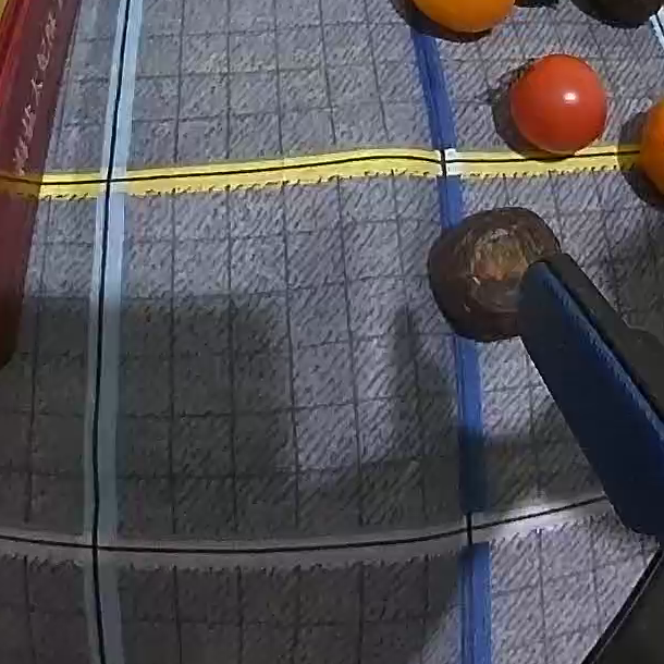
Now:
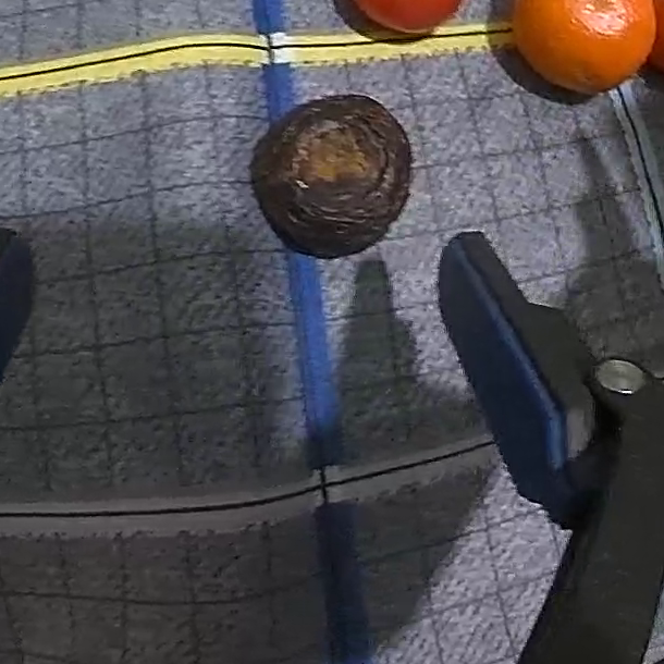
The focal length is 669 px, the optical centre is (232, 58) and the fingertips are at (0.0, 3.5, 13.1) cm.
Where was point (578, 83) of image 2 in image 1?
out of view
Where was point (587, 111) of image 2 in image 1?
out of view
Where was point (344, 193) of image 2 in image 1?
[510, 289]
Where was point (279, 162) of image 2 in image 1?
[458, 262]
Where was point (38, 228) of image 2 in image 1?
[242, 307]
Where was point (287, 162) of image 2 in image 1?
[465, 263]
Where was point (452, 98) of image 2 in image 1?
[588, 211]
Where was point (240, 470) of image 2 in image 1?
[410, 513]
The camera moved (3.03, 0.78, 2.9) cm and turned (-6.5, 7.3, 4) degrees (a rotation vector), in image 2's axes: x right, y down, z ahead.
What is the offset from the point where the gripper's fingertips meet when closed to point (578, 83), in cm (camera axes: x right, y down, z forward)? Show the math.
Match in image 1: out of view, so can't triangulate
Estimated depth ~ 15.8 cm
Right of the camera ~ 9.0 cm
Down from the camera ~ 0.6 cm
Offset = (right, down, depth) - fingertips = (9.0, 0.6, 15.8) - (0.0, 3.5, 13.1) = (9.0, -2.9, 2.7) cm
Is that point where the fingertips would close? no
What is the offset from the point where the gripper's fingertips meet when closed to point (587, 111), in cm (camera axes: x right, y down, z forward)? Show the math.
Match in image 1: out of view, so can't triangulate
Estimated depth ~ 16.9 cm
Right of the camera ~ 10.0 cm
Down from the camera ~ 1.5 cm
Offset = (right, down, depth) - fingertips = (10.0, 1.5, 16.9) - (0.0, 3.5, 13.1) = (10.0, -2.0, 3.8) cm
Is that point where the fingertips would close? no
